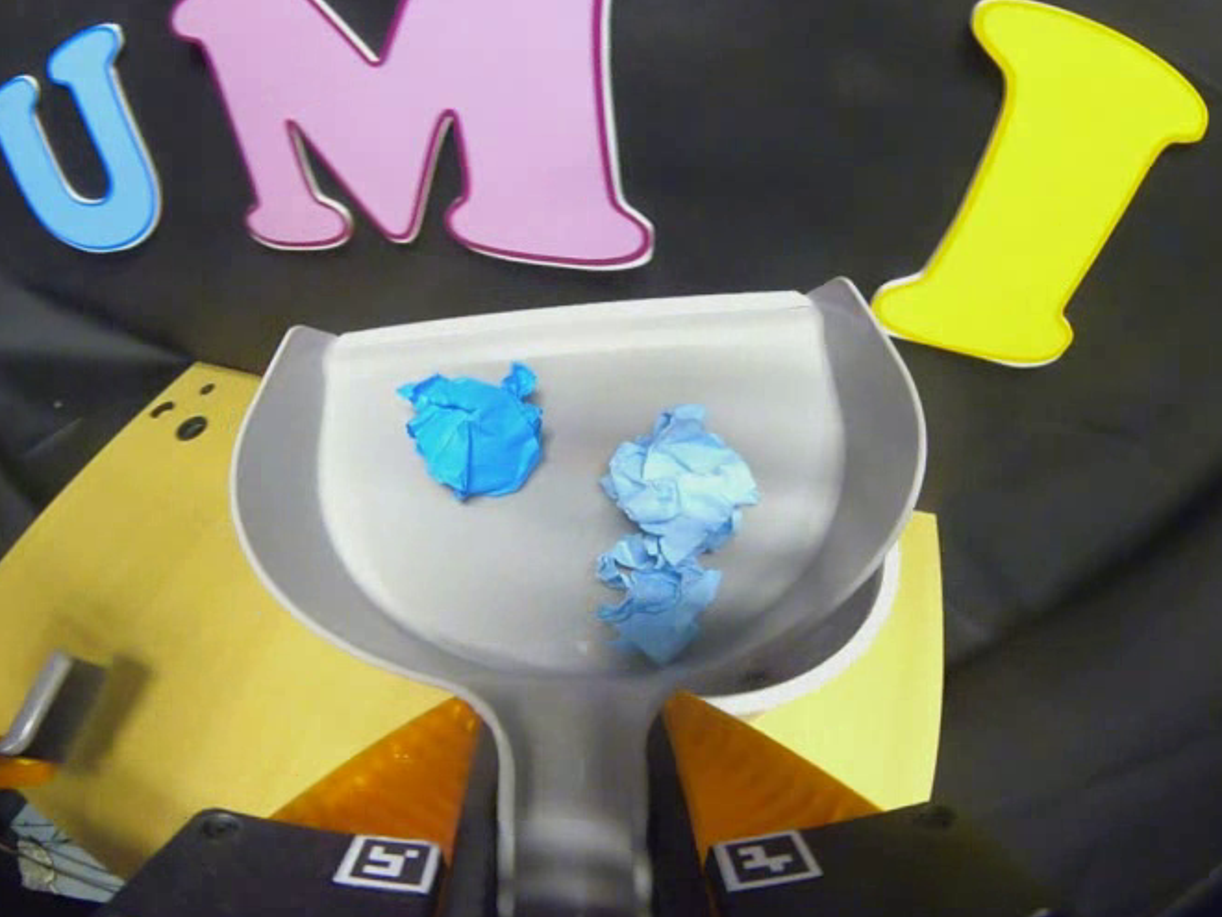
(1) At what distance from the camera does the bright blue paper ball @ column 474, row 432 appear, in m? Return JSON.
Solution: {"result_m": 0.183}
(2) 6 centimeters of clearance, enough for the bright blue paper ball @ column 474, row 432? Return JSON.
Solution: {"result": true}
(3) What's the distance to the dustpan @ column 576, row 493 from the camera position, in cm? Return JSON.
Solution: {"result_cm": 17.6}
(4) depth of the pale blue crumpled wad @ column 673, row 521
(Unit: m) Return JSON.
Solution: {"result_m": 0.164}
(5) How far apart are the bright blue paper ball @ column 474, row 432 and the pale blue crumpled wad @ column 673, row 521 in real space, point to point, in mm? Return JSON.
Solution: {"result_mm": 68}
